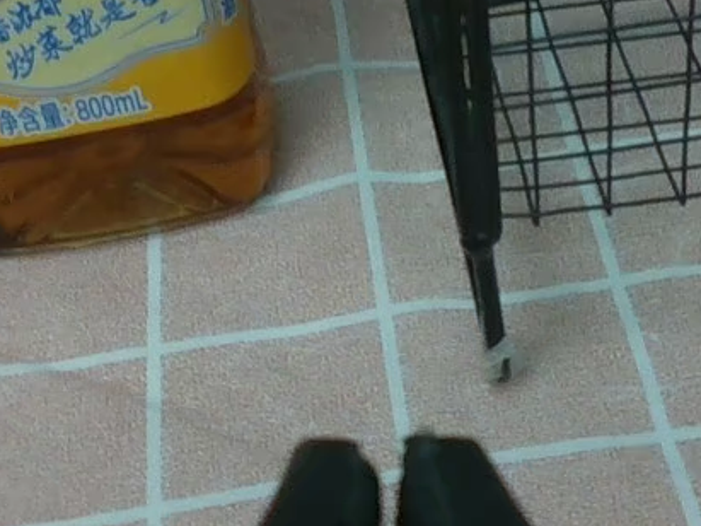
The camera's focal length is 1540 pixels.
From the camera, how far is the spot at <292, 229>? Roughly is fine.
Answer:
About 39cm.
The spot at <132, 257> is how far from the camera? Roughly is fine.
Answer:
About 39cm.
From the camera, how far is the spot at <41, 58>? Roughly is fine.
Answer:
About 35cm.
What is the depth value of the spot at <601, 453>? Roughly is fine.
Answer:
About 32cm.
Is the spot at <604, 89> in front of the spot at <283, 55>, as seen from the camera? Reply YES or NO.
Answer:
YES.
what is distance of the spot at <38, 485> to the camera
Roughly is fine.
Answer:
About 34cm.
